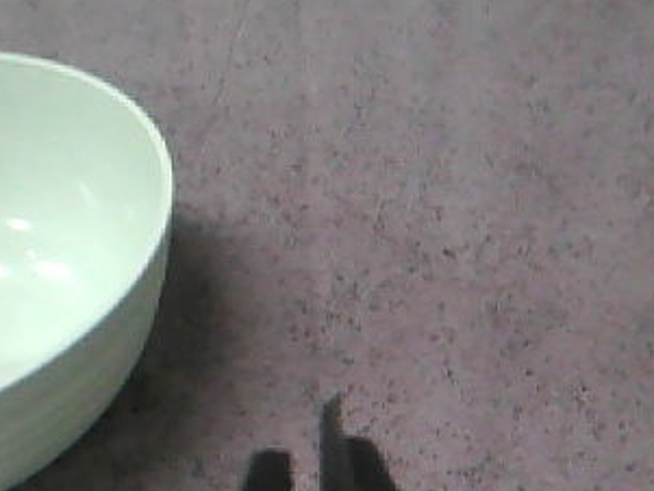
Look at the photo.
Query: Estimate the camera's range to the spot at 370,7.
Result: About 0.625 m from the camera.
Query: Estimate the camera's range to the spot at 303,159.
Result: About 0.516 m from the camera.
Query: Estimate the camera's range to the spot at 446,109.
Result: About 0.545 m from the camera.
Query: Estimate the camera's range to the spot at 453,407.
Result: About 0.400 m from the camera.
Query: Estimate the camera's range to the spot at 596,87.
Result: About 0.557 m from the camera.
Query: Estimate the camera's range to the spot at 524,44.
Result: About 0.590 m from the camera.
